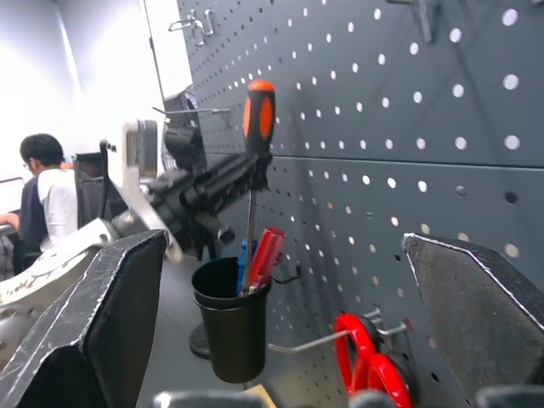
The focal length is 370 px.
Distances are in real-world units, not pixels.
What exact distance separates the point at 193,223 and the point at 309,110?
0.13 m

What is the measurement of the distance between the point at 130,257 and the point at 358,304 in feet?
0.83

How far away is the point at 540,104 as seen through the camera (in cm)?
14.9

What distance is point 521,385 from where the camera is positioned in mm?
64

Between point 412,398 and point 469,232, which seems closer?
point 469,232

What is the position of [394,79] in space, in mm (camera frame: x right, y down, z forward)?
(71, -73, 215)

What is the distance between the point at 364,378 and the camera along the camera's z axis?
0.24 metres

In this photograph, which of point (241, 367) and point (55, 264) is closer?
point (55, 264)

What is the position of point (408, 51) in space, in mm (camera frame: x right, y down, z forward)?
(75, -84, 202)

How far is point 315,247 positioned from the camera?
34.6cm

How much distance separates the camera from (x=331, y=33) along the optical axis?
25.9cm

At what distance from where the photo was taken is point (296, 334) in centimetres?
44.2

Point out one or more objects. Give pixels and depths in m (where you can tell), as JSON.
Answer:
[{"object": "black cup", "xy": [232, 331], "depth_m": 0.364}, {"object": "screwdriver", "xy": [258, 119], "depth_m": 0.322}, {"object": "person", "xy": [44, 192]}]

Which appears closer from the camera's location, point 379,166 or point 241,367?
point 379,166

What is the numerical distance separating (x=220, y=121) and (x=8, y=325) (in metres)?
0.38

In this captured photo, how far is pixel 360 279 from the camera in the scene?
0.29 metres

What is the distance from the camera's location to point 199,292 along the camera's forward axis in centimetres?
36.3
